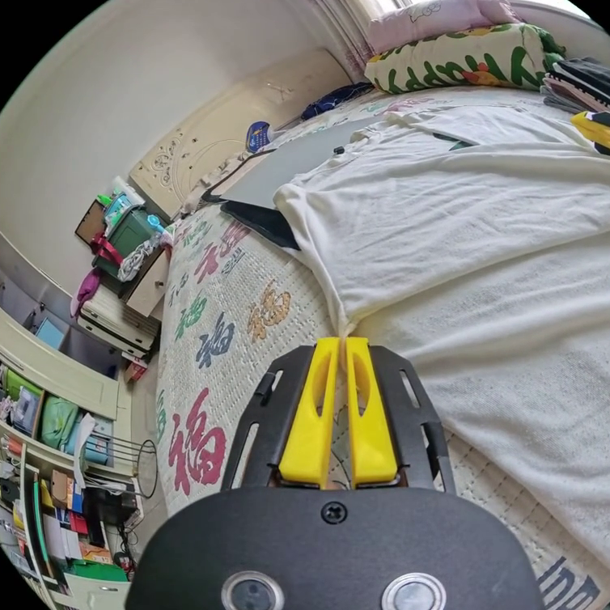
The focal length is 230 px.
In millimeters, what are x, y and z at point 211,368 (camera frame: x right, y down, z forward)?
(-142, 90, 319)

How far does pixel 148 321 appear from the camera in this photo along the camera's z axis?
1.834 m

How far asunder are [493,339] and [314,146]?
32.86 inches

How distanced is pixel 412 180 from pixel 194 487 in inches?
19.18

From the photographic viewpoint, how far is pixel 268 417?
75mm

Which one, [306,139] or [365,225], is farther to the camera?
[306,139]

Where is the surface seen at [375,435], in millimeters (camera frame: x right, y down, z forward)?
(23, 43, 64)

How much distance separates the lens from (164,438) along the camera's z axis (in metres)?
0.298

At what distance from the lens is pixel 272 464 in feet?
0.193

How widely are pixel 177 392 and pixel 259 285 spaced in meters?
0.230

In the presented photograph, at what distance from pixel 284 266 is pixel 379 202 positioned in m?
0.157

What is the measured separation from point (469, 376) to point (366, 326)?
0.097 metres

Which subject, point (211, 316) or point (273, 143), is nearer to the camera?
point (211, 316)

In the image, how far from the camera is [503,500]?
0.068 meters

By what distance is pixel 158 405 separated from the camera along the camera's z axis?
0.372 metres

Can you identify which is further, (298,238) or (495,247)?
(298,238)

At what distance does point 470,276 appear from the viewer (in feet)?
0.499

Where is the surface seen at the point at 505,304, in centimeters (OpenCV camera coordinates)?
(14.4, -0.5, 12.4)

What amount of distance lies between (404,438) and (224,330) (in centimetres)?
33.1

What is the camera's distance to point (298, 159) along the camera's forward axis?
0.680 meters

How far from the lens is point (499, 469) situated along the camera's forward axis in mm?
83

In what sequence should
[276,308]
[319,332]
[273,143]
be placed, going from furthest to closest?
[273,143] → [276,308] → [319,332]

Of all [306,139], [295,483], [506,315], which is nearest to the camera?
[295,483]
